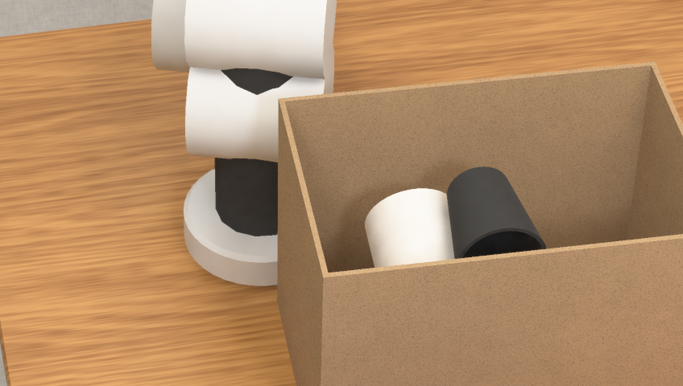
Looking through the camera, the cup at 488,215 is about 173 cm away.
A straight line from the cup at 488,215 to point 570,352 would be 12 cm long.
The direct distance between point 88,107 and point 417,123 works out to 41 cm.
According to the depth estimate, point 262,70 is 184 cm from the camera.
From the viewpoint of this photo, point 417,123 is 184 cm away.
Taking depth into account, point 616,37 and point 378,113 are 47 cm apart.
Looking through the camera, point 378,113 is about 182 cm away.
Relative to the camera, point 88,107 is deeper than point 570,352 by 37 cm.
